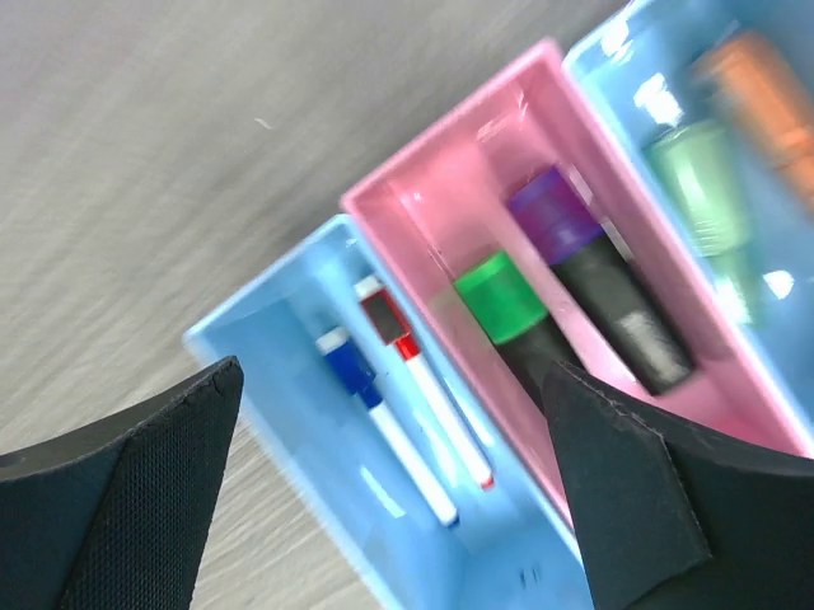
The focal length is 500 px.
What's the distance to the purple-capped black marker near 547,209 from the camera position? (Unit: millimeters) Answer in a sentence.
The purple-capped black marker near 547,209 appears at a camera distance of 195 millimeters.

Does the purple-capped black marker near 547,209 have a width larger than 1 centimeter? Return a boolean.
true

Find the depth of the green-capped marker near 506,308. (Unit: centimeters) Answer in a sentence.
Relative to the camera, the green-capped marker near 506,308 sits at a depth of 20.7 centimeters.

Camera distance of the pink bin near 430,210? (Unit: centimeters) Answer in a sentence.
Along the camera's viewing axis, the pink bin near 430,210 is 21.8 centimeters out.

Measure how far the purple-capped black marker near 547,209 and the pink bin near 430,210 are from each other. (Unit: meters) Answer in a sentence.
Between the purple-capped black marker near 547,209 and the pink bin near 430,210, the distance is 0.051 meters.

